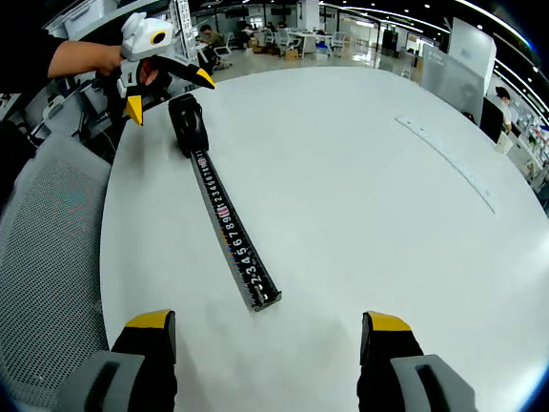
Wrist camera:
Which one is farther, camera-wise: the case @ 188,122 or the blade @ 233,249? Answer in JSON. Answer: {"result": "case"}
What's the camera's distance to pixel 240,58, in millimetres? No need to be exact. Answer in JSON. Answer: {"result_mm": 3601}
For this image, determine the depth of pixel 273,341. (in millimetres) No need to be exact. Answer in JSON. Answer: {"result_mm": 133}
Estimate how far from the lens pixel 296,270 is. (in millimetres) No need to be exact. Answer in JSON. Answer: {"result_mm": 169}
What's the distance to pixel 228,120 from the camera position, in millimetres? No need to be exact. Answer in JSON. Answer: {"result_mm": 336}
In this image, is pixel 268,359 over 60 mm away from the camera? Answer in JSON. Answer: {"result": true}
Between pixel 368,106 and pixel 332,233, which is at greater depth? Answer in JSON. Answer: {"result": "pixel 368,106"}
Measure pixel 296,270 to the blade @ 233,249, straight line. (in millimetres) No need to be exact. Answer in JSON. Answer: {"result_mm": 60}
